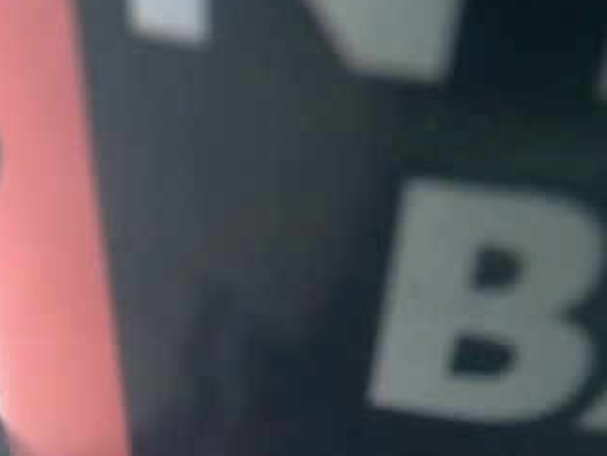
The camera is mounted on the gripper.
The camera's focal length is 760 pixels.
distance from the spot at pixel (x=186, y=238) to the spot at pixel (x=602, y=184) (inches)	1
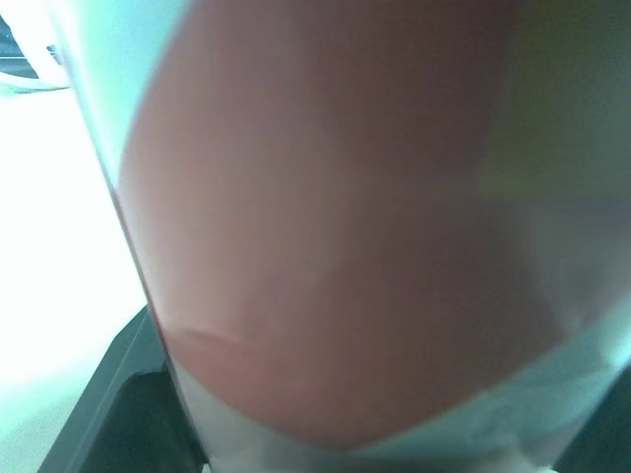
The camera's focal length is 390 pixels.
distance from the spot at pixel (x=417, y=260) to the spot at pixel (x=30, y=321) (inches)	5
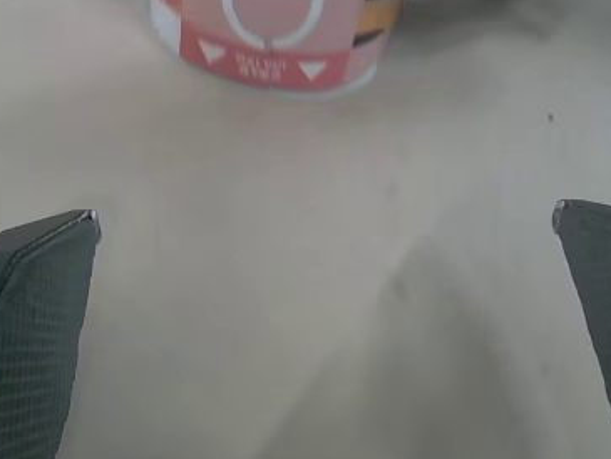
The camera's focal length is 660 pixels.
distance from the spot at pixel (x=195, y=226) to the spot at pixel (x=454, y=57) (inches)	4
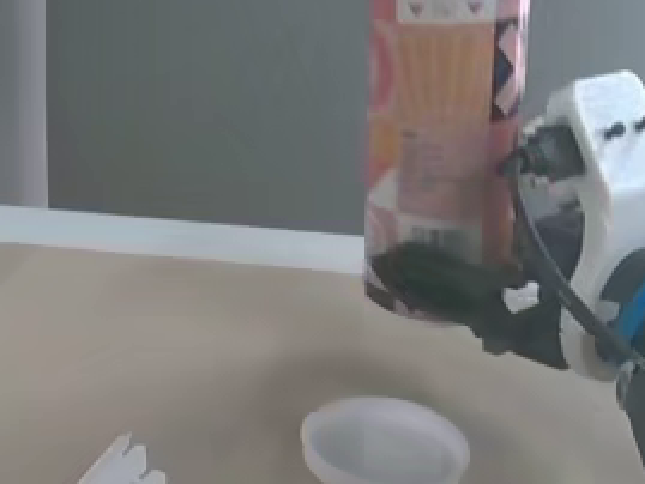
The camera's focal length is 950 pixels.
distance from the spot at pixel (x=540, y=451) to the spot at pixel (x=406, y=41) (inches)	7
